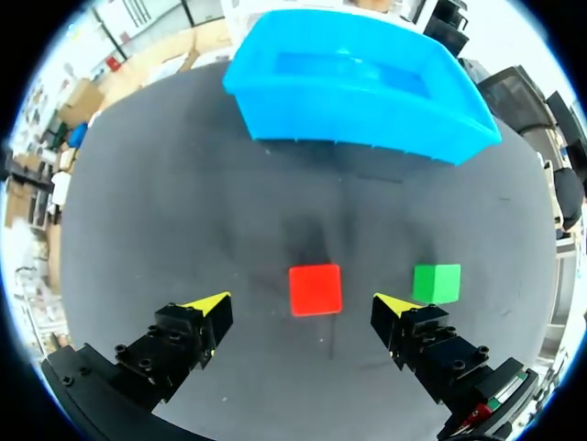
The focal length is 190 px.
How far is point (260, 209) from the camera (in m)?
0.14
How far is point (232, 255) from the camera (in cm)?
13.8
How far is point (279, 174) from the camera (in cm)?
15.0
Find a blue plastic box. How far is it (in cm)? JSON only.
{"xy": [343, 91], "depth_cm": 9.3}
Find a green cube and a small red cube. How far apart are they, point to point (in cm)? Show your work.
Green cube: pixel (437, 282), depth ≈ 11.1 cm
Small red cube: pixel (315, 284), depth ≈ 10.9 cm
Gap across the image ≈ 9.0 cm
Depth gap = 11.1 - 10.9 = 0.2 cm
Distance = √(gap across the image² + depth gap²) = √(9.0² + 0.2²) = 9.0 cm
